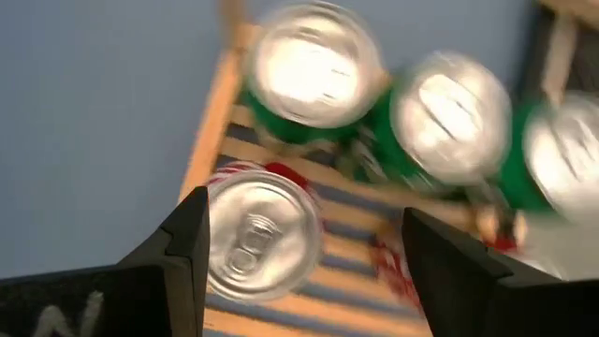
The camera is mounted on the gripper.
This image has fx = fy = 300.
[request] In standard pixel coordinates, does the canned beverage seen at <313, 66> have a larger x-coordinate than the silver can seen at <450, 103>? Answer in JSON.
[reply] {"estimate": "no"}
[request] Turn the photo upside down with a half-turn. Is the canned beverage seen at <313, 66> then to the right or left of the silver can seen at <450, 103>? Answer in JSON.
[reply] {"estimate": "right"}
